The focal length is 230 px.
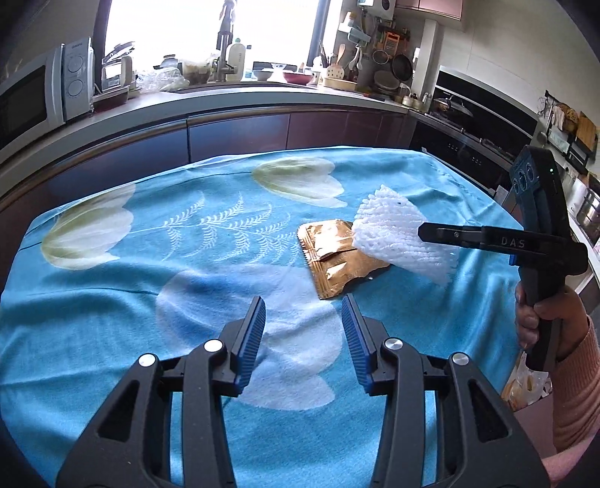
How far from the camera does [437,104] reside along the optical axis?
1.189 m

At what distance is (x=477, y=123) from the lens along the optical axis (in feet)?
3.648

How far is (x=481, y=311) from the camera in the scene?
186 millimetres

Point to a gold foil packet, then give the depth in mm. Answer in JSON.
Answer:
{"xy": [339, 259], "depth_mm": 201}

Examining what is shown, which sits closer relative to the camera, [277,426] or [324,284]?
[277,426]

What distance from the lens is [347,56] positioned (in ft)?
3.873

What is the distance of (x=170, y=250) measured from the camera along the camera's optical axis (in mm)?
190

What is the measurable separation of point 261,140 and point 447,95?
162.1cm

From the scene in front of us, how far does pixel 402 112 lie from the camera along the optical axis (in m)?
1.171

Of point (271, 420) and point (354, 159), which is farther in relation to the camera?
point (354, 159)

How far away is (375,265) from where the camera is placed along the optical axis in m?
0.208

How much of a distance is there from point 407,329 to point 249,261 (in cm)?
14.7

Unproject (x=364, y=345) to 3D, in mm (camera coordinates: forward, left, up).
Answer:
(80, -23, -39)

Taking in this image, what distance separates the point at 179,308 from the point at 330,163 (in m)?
0.303

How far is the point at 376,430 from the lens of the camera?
0.349ft

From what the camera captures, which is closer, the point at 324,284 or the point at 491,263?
the point at 324,284

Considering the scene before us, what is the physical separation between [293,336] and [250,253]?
0.087m

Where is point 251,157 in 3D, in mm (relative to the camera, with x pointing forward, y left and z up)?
(324, 77, 128)
